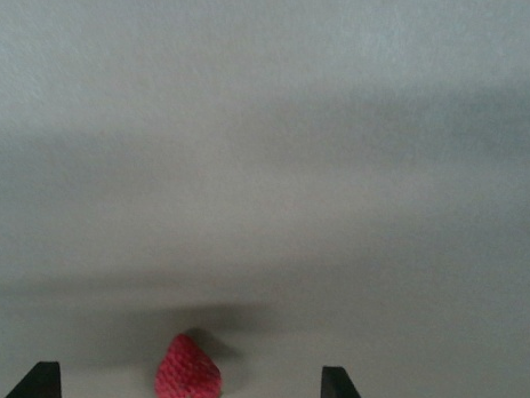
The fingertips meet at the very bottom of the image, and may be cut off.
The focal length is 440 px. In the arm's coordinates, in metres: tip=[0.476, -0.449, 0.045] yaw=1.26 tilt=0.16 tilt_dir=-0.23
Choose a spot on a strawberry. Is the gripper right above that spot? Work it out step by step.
Strawberry: at (186, 379)
Going straight down, the gripper lands at: (196, 325)
Gap right in the image ≈ -0.004 m
Gap up in the image ≈ -0.016 m
Image right, in the arm's axes = (cos(yaw), sin(yaw)) = (cos(1.26), sin(1.26)) = (0.306, 0.952)
Image up, in the arm's axes = (-sin(yaw), cos(yaw)) = (-0.952, 0.306)
Move = gap right × image right + gap up × image up = -0.004 × (0.306, 0.952) + (-0.016) × (-0.952, 0.306) = (0.014, -0.009) m
Target = tip + move = (0.476, -0.449) + (0.014, -0.009) = (0.490, -0.458) m
Distance to move = √(0.014² + (-0.009)²) = 0.017 m
Lined up (within 0.02 m)? 0.017 < 0.02, so yes
